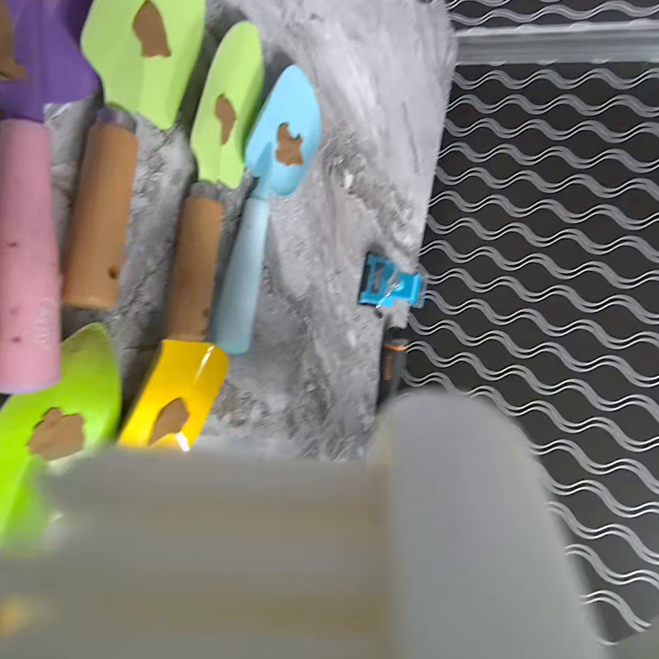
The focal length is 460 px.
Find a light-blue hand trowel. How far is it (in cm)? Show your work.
Pixel: (281, 143)
Endpoints: (214, 343), (306, 76)
Span in pixels = sqrt((306 - 214)^2 + (343 - 76)^2) = 282 px
Real span: about 19.8 cm
Distance from the camera = focal length * real span / span in pixels = 460 * 19.8 / 282 = 32.3 cm
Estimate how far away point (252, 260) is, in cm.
32.2
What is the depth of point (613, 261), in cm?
67.7
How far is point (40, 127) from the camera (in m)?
0.19
